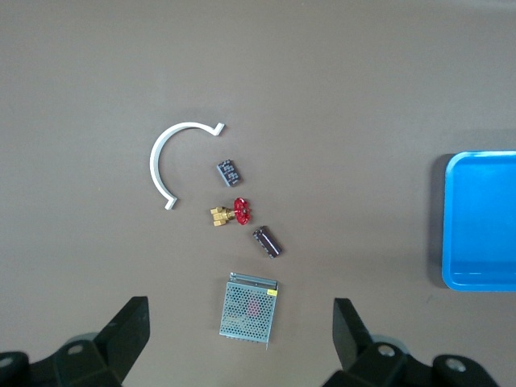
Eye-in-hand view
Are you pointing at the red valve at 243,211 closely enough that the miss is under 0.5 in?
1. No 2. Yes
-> 1
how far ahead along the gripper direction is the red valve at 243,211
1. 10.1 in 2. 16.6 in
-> 2
